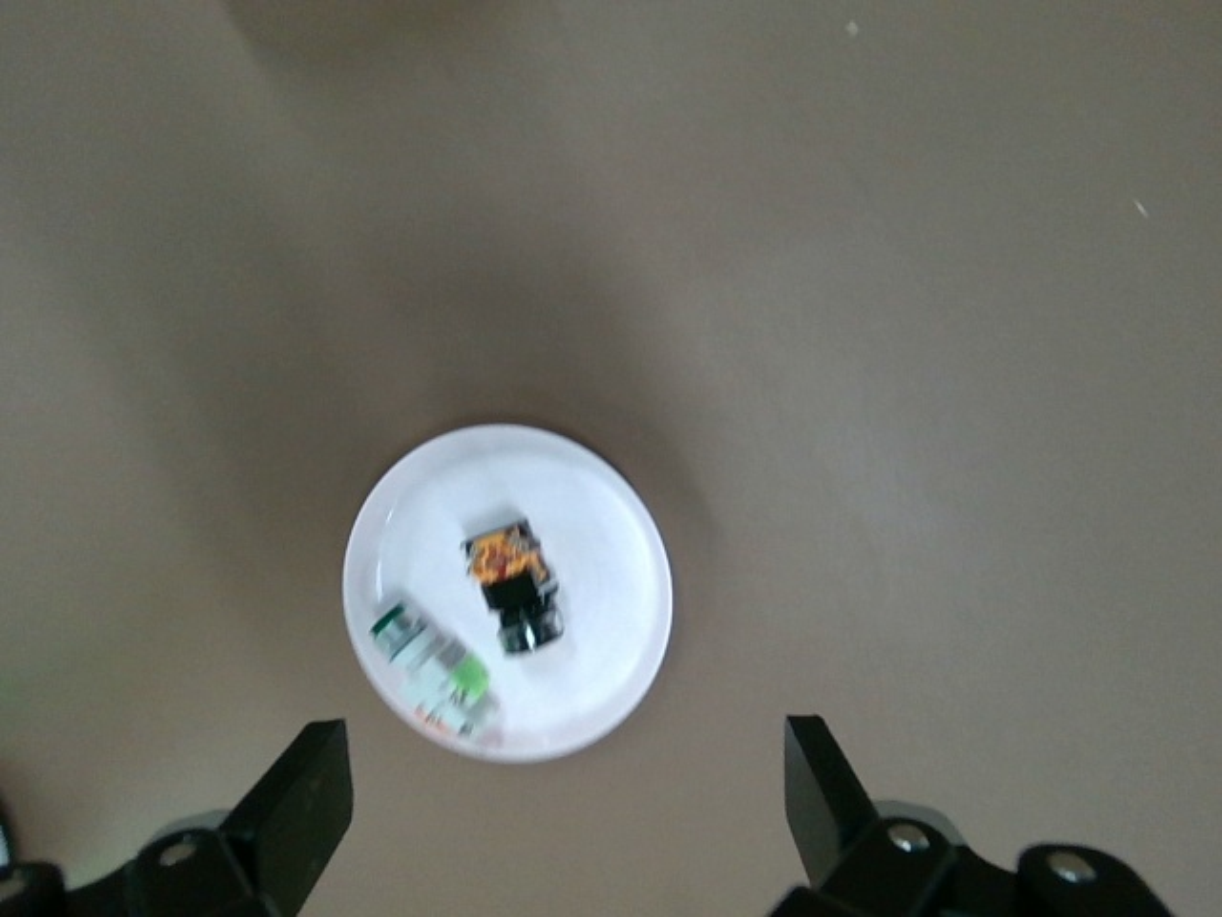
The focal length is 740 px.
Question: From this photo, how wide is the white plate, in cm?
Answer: 18.0 centimeters

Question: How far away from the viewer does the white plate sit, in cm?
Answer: 40.5 centimeters

